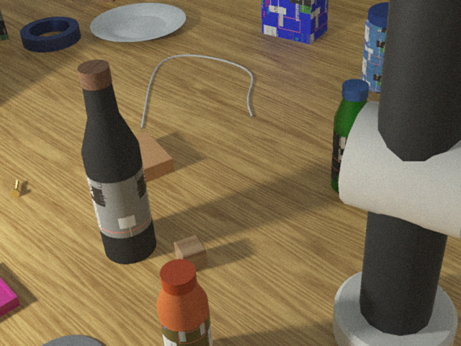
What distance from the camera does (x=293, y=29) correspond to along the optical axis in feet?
3.699

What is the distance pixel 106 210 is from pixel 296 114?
0.382m

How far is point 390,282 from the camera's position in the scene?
0.526 m

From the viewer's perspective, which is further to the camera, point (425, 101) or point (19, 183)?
point (19, 183)

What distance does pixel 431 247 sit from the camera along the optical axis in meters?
0.499

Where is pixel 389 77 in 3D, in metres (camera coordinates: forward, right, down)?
(0.432, 0.110, -0.066)

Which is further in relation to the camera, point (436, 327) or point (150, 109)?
point (150, 109)

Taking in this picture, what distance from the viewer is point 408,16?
1.298 feet

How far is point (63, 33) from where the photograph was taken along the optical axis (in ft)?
3.832

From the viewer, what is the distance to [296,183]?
803 mm

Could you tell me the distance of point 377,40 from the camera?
919 millimetres

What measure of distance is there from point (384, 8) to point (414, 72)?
55.5 centimetres

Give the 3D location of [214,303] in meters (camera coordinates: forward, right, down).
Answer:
(0.650, -0.017, 0.135)

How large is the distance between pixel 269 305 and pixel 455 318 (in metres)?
0.181

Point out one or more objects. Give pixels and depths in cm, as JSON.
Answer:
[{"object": "block", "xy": [191, 251], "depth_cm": 67.4}, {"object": "bottle", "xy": [114, 171], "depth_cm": 62.6}]

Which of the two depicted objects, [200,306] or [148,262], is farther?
[148,262]

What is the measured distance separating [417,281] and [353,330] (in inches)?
3.31

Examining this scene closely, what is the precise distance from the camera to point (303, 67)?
3.466ft
